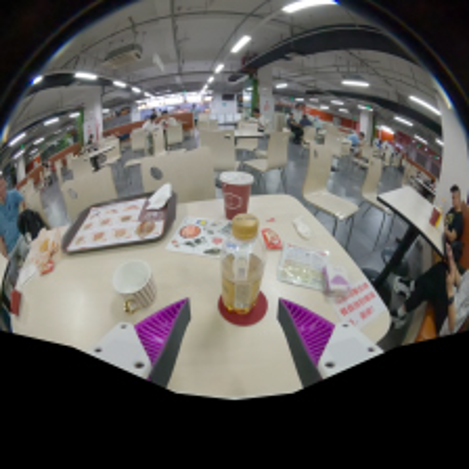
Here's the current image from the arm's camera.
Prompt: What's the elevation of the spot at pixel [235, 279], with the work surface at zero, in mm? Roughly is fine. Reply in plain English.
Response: It's 110 mm up.

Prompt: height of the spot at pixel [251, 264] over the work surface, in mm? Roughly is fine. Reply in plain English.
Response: Its height is 132 mm.

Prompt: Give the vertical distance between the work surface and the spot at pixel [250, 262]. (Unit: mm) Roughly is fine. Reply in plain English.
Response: It's 135 mm up.

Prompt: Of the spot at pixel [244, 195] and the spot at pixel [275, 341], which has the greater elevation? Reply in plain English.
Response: It's the spot at pixel [244, 195].

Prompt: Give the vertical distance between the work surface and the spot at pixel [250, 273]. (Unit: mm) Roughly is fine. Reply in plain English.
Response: It's 119 mm up.

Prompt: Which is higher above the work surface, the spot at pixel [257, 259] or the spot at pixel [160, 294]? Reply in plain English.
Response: It's the spot at pixel [257, 259].

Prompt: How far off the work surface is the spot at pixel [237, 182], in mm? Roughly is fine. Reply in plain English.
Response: Its height is 119 mm.

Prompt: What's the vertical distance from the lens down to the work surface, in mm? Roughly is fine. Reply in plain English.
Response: It's 298 mm up.

